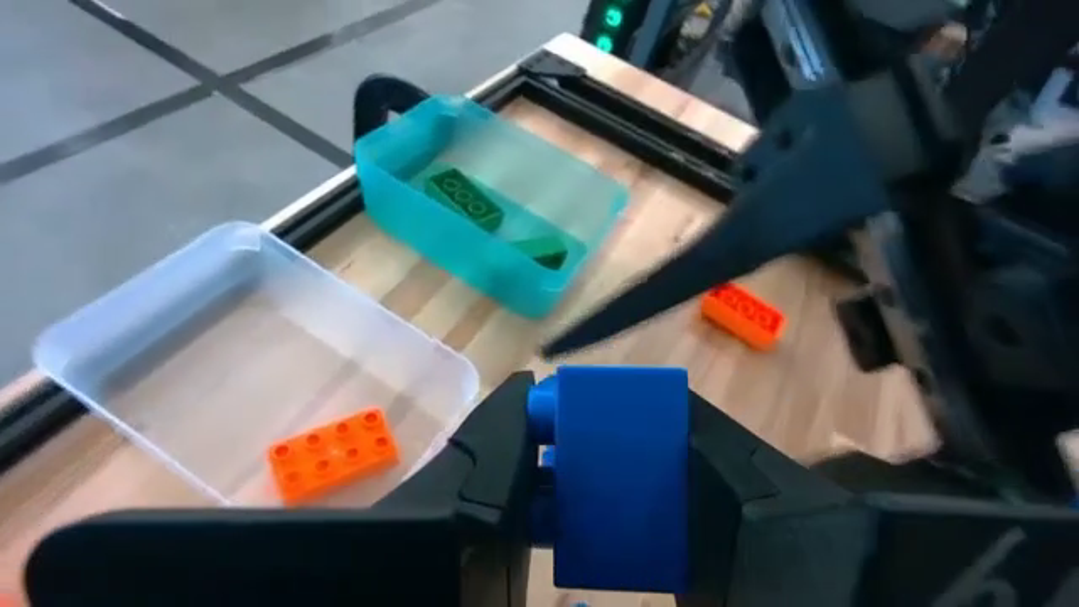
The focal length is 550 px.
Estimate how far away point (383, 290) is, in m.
0.401
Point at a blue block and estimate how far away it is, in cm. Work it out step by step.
Position in the image: (624, 403)
Edges: (555, 478), (686, 480)
Span in pixels = sqrt((686 - 555)**2 + (480 - 478)**2) = 131 px
Physical span ~ 1.9 cm
Distance from the camera = focal length * physical span / span in pixels = 550 * 1.9 / 131 = 8.0 cm
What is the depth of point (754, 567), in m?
0.061
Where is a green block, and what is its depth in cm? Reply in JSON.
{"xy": [450, 188], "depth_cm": 46.0}
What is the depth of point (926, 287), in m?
0.128
